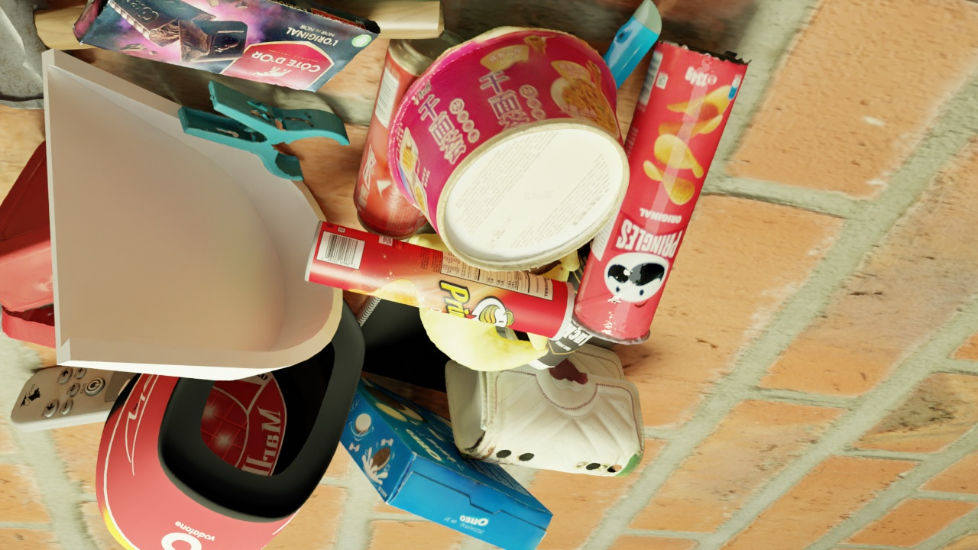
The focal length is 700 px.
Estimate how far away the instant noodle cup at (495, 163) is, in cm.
49.8
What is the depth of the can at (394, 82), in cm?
54.3
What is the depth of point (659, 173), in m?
0.516
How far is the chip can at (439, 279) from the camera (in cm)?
57.8
